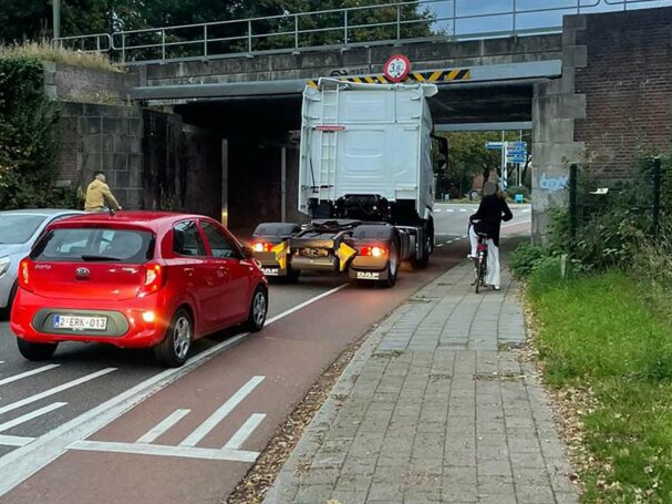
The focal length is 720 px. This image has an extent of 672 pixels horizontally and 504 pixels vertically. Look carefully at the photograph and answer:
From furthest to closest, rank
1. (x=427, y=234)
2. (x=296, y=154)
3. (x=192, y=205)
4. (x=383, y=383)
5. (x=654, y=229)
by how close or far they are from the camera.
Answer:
(x=296, y=154)
(x=192, y=205)
(x=427, y=234)
(x=654, y=229)
(x=383, y=383)

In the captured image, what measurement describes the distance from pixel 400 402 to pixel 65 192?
15757 millimetres

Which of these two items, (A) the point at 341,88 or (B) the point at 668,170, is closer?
(B) the point at 668,170

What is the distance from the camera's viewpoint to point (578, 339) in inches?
283

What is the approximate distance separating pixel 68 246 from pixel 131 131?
45.5 feet

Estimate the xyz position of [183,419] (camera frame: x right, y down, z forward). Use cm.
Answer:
(-118, 129, 566)

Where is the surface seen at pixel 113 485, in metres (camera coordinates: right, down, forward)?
(-1.32, 1.38, 4.37)

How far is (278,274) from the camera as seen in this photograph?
44.5 ft

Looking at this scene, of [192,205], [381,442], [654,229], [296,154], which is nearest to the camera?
[381,442]

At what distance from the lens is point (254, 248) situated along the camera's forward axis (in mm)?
13873

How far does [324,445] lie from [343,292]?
8337 millimetres

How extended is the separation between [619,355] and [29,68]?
17.8 m

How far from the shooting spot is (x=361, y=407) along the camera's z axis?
5.59m

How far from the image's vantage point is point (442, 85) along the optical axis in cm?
1804

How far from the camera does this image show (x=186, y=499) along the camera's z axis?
4207 mm

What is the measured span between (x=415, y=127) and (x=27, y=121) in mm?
10744

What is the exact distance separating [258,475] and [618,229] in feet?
29.7

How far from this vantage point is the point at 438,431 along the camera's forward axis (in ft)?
16.3

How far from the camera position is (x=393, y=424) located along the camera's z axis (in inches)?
202

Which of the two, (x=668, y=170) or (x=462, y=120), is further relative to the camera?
(x=462, y=120)

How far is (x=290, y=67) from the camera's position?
20.1 m

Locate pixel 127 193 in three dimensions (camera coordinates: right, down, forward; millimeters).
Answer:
(-5798, -1640, 20294)

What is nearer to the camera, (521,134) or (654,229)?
(654,229)
